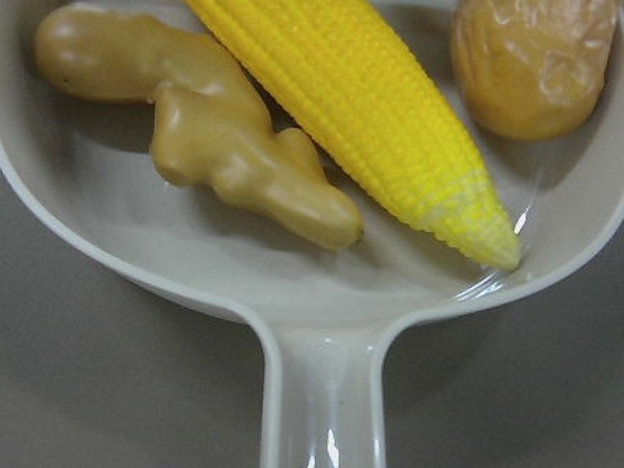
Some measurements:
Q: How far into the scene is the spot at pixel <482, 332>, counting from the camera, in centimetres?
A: Roughly 24.4 cm from the viewpoint.
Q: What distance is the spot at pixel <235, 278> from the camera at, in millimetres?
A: 239 mm, roughly.
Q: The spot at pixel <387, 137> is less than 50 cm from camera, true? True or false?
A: true
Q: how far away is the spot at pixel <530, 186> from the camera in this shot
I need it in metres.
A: I'd say 0.265 m.
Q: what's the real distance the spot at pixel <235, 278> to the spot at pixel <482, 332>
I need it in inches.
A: About 3.7 in, straight-line.
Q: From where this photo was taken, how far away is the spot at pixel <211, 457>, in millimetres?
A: Its depth is about 219 mm.
